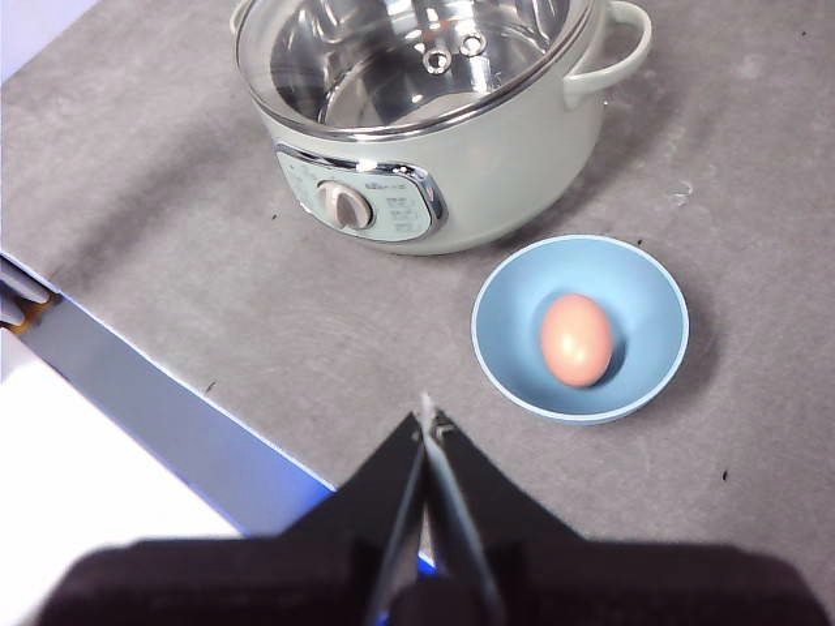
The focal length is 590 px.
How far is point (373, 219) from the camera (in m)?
0.386
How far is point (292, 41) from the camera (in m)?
0.434
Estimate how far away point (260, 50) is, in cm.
41.2
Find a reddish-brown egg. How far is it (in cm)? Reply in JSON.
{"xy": [577, 339], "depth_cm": 35.1}
